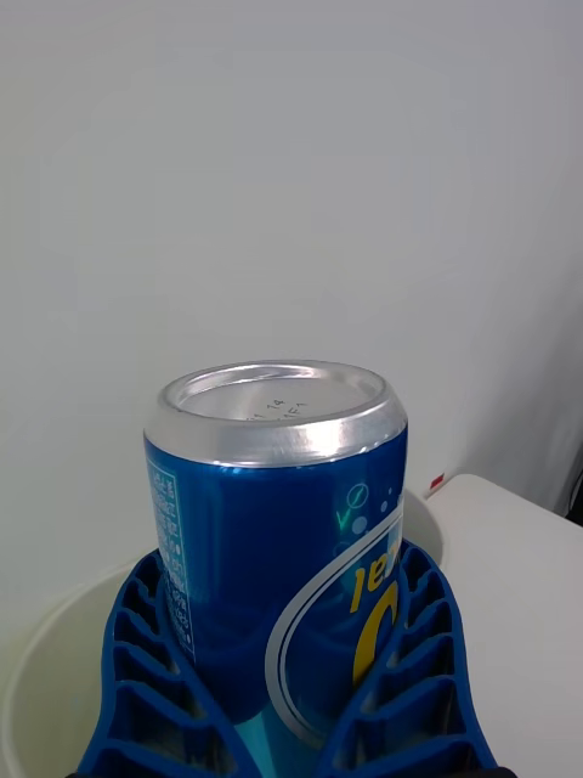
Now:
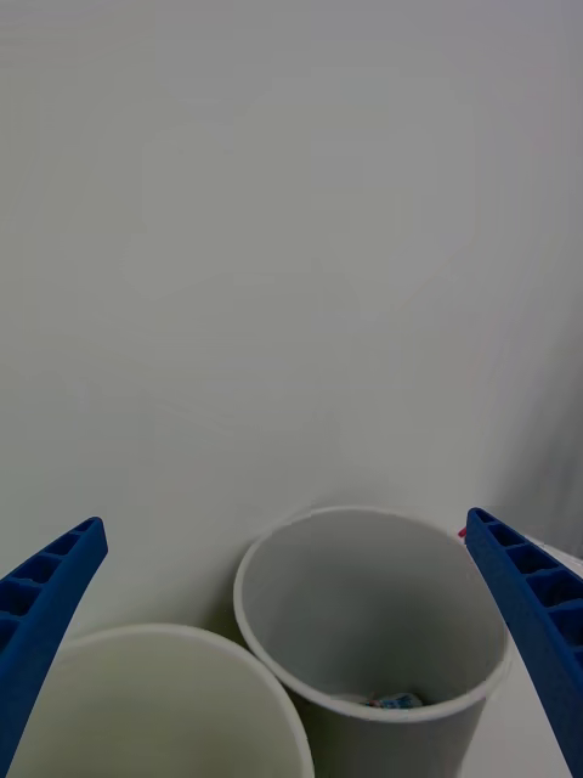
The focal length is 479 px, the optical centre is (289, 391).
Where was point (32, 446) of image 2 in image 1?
[89, 437]
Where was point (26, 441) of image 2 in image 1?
[85, 434]
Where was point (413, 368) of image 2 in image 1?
[383, 352]
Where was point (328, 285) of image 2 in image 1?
[308, 295]
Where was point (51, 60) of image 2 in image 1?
[95, 169]
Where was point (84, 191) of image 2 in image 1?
[120, 256]
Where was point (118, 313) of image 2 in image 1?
[146, 338]
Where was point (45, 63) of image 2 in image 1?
[91, 173]
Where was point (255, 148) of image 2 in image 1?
[247, 200]
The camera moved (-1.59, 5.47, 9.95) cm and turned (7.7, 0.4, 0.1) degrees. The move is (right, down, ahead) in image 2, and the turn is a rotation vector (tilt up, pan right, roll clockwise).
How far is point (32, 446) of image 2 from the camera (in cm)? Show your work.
Match in image 1: (89, 437)
Lens distortion: small
Corrected for the turn = (89, 437) rotated by (-7.7, -0.4, -0.1) degrees = (81, 504)
Parallax in y = 504 - 446 = 58 px
Pixels from centre = 504 - 391 = 113 px
Depth = (focal length · move down - pixels from centre · move ahead) / parallax = (479 · 5.47 - 113 · 9.95) / 58 = (2620.13 - 1124.35) / 58 = 1495.78 / 58 = 25.8 cm
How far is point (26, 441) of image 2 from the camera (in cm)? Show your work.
Match in image 1: (85, 434)
Lens distortion: small
Corrected for the turn = (85, 434) rotated by (-7.7, -0.4, -0.1) degrees = (77, 501)
Parallax in y = 501 - 441 = 60 px
Pixels from centre = 501 - 391 = 110 px
Depth = (focal length · move down - pixels from centre · move ahead) / parallax = (479 · 5.47 - 110 · 9.95) / 60 = (2620.13 - 1094.5) / 60 = 1525.63 / 60 = 25.4 cm
